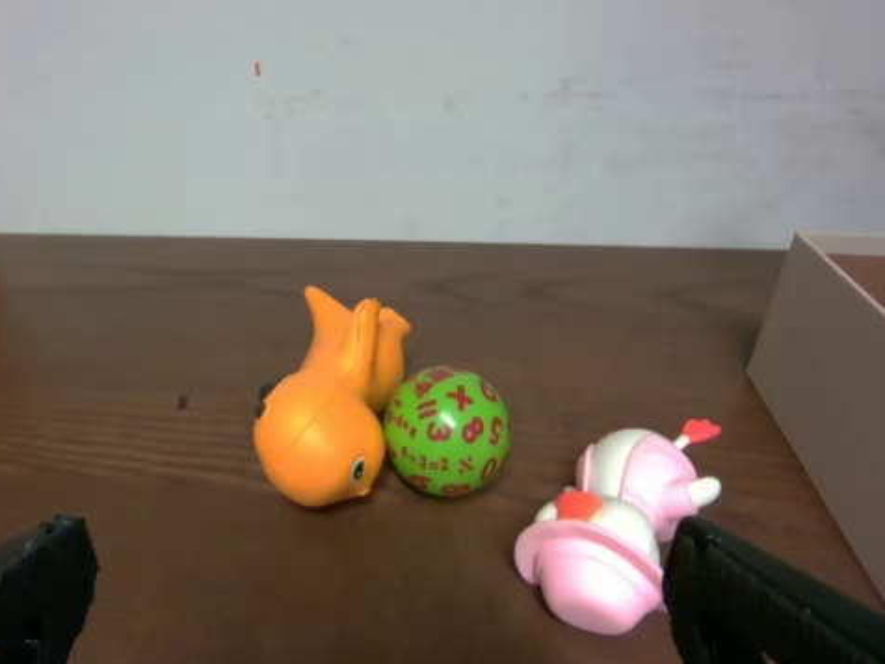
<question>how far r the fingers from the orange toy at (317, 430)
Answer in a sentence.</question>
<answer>That's about 7.9 inches.</answer>
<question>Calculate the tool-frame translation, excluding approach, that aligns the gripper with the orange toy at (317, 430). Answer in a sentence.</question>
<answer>To center the orange toy at (317, 430) on the tool axis, the gripper moves 1.0 inches left and 3.9 inches down.</answer>
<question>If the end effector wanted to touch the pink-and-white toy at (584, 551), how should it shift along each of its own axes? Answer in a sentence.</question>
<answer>Shift 3.5 inches right, 4.5 inches down and 4.3 inches forward.</answer>
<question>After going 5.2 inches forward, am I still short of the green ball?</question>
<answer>Yes</answer>
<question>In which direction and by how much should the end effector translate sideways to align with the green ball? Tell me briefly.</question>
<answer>About 1.5 inches right, I think.</answer>
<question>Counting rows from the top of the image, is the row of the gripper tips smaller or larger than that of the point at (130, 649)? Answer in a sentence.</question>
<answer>The row number is smaller for the gripper tips.</answer>
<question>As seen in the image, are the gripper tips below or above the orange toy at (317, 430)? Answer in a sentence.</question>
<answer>The gripper tips appear below the orange toy at (317, 430) in the image.</answer>
